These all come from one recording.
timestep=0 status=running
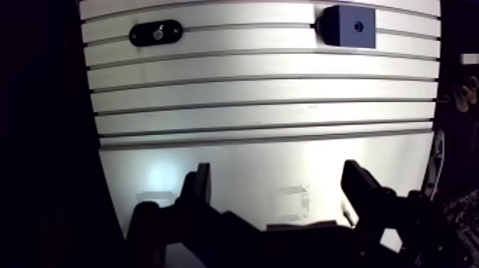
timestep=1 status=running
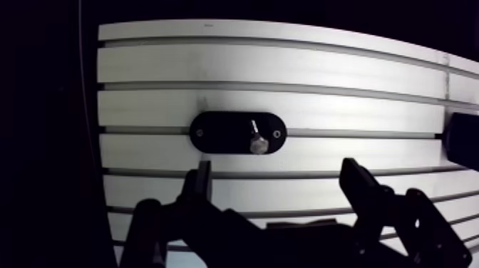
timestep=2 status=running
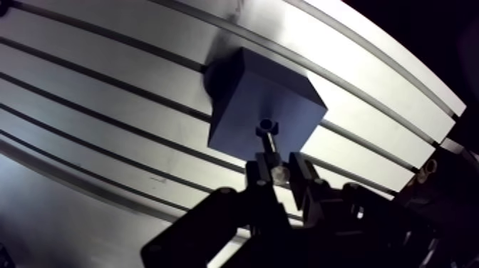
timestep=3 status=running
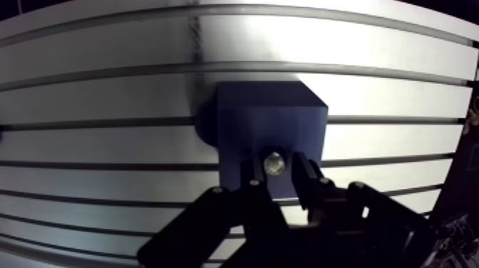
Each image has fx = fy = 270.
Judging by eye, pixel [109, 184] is 28.2 cm from the camera.
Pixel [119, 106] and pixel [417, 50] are 30.1 cm apart.
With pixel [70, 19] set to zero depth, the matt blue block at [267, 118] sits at -2.8 cm.
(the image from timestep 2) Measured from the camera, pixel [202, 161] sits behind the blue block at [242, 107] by 12.1 cm.
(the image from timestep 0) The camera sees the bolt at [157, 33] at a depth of 43.0 cm.
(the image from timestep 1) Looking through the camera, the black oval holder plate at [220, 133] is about 28.6 cm away.
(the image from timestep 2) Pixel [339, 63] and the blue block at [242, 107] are 12.4 cm apart.
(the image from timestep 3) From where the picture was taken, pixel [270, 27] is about 21.5 cm away.
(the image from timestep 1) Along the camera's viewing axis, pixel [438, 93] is 29.9 cm out.
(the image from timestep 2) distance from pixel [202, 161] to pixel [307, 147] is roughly 12.6 cm
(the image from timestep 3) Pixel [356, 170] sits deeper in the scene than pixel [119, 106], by 3.7 cm.
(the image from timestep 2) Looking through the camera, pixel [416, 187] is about 163.3 cm away.
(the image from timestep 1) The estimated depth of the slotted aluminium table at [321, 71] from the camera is 29.1 cm.
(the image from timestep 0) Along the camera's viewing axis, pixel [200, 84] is 51.6 cm out.
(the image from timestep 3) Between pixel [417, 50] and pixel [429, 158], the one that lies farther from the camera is pixel [429, 158].
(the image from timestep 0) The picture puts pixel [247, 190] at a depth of 58.5 cm.
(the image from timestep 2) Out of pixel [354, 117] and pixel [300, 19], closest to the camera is pixel [300, 19].
